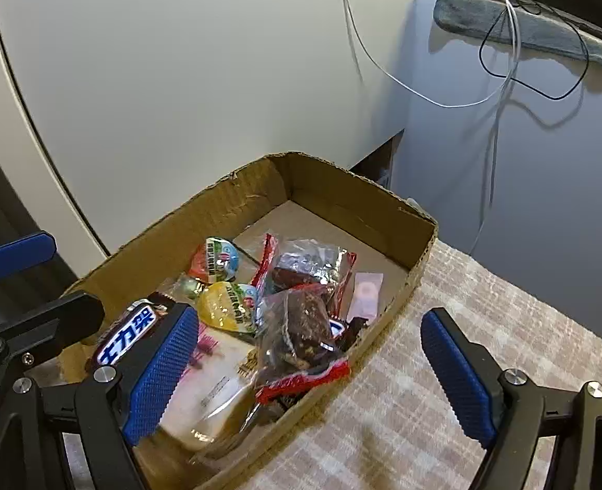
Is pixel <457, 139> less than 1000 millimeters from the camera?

Yes.

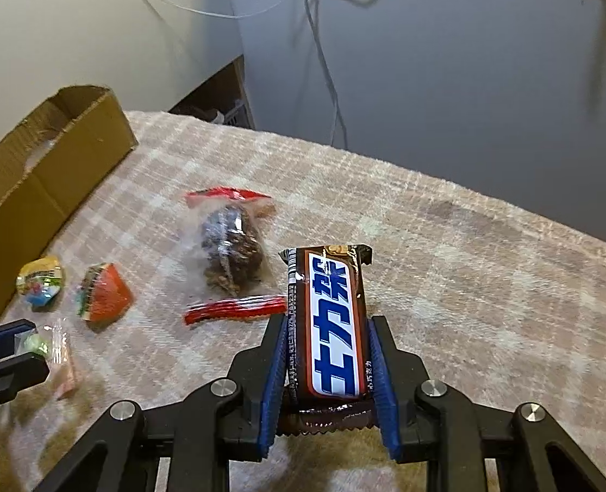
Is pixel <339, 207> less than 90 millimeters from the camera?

No.

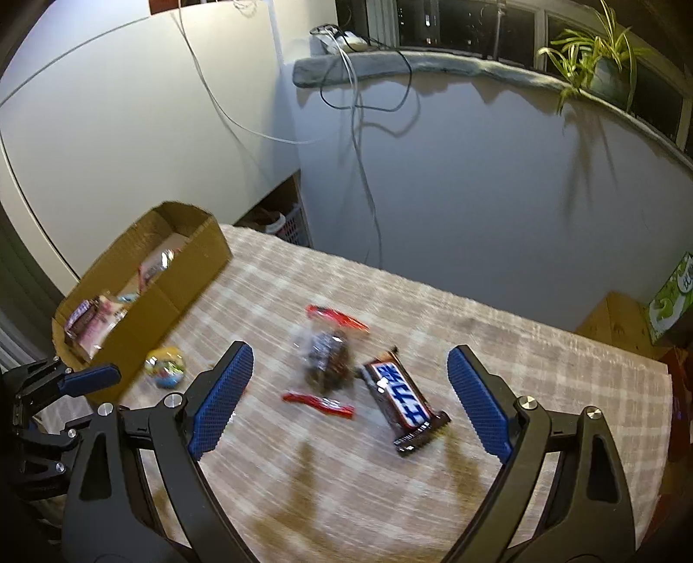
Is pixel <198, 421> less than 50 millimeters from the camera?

No.

